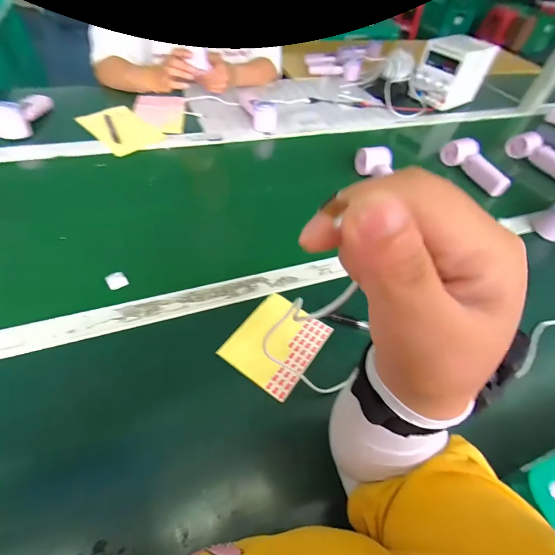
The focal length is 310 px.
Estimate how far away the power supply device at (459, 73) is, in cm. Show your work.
Endpoints: (471, 36), (435, 110)
Actual size: about 25.2 cm
Apparent size = sqrt((471 - 435)^2 + (110 - 36)^2) = 82 px
Distance = focal length * actual size / apparent size = 310 * 25.2 / 82 = 95.3 cm
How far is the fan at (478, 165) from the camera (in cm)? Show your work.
Endpoints: (446, 143), (509, 187)
Actual size: about 17.6 cm
Apparent size = sqrt((509 - 446)^2 + (187 - 143)^2) = 77 px
Distance = focal length * actual size / apparent size = 310 * 17.6 / 77 = 70.9 cm
